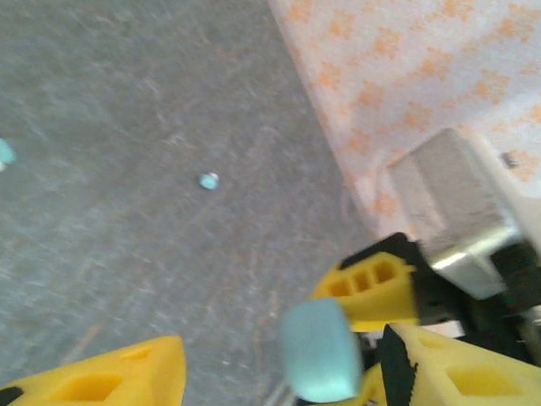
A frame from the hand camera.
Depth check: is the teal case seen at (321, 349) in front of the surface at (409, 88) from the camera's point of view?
Yep.
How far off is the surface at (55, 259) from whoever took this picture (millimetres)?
Roughly 314 millimetres.
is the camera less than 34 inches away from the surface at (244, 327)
Yep.
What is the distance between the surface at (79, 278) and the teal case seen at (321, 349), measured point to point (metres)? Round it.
Roughly 0.26 metres.
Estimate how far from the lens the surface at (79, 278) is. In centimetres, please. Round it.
Roughly 32 centimetres.
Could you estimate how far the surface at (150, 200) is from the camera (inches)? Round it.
Roughly 16 inches.
